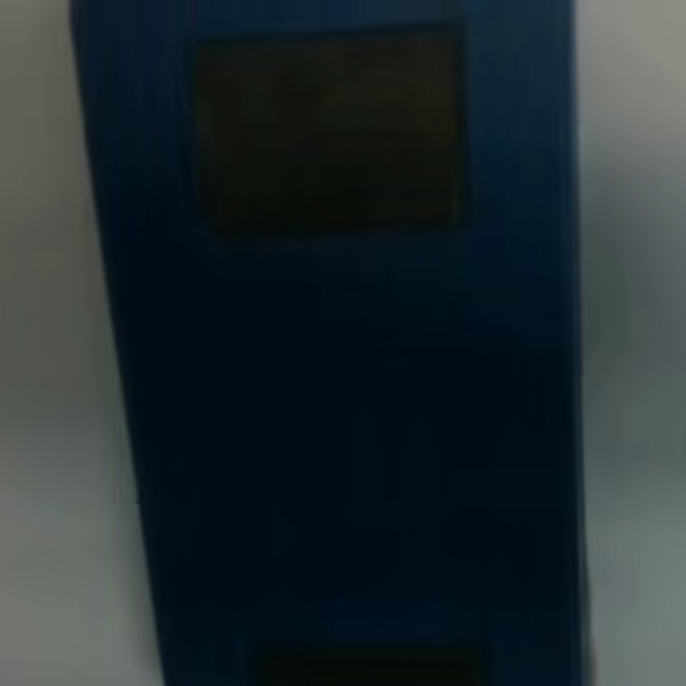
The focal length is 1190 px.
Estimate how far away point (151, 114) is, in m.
0.126
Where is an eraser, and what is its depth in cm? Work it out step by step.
Location: (352, 432)
Opposite edges: (127, 427), (580, 416)
Size in pixels = sqrt((580 - 127)^2 + (427 - 416)^2) = 453 px
Physical size: about 5.2 cm
Depth = focal length * physical size / size in pixels = 1190 * 5.2 / 453 = 13.7 cm
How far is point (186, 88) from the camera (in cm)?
12.5
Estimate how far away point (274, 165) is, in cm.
12.6
